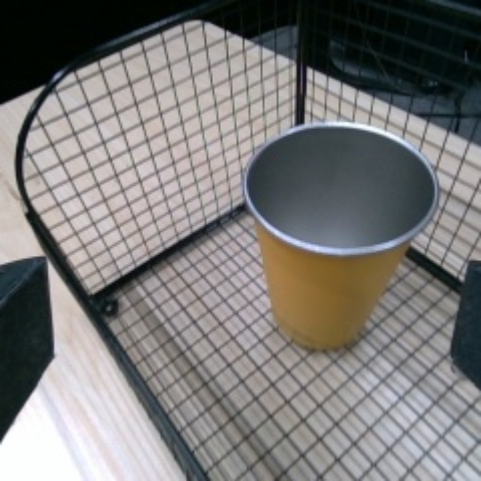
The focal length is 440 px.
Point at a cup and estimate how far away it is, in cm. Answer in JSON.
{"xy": [333, 271], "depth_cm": 18.1}
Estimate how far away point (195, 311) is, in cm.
29.6
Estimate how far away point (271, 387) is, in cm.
25.6
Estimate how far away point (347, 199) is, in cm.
25.0
